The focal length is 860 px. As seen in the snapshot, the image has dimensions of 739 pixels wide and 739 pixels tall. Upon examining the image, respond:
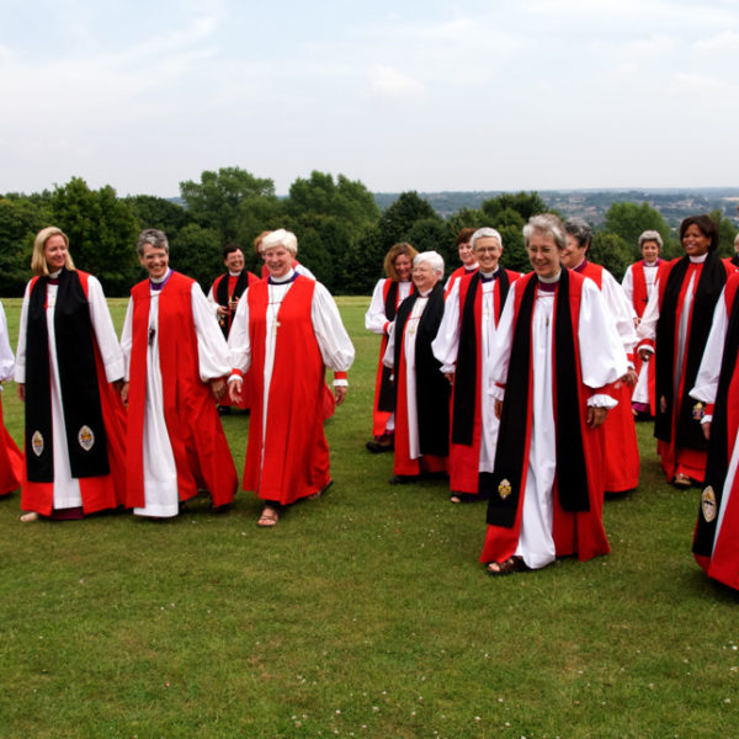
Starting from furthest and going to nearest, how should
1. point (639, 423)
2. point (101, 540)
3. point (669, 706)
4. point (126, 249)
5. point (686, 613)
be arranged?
point (126, 249) > point (639, 423) > point (101, 540) > point (686, 613) > point (669, 706)

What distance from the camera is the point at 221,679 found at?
169 inches

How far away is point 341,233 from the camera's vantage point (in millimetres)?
77750

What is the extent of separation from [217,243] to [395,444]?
225 ft

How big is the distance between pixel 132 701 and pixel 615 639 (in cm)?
251

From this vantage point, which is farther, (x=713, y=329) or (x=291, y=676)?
(x=713, y=329)

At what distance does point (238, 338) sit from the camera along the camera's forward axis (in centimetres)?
716

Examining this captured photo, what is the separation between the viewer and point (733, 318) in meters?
5.18

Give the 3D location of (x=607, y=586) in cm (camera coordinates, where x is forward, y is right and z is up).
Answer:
(533, 148, -135)

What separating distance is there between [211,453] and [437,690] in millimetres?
3476

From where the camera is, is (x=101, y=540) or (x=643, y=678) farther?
(x=101, y=540)

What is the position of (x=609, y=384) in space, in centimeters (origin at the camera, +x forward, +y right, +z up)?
(547, 153, -10)

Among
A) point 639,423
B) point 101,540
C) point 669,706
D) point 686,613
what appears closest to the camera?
point 669,706

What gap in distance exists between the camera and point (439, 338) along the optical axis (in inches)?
297

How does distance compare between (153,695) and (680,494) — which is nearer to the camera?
(153,695)

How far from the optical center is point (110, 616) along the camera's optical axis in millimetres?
5102

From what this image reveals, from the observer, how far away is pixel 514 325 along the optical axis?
5.72m

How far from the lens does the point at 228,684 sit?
4238mm

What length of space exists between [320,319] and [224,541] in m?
1.94

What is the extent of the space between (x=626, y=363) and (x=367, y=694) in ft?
8.70

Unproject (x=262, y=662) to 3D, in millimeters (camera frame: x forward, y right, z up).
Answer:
(4484, -556, -1527)

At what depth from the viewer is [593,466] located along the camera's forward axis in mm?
5570

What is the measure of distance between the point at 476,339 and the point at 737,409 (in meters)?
2.77
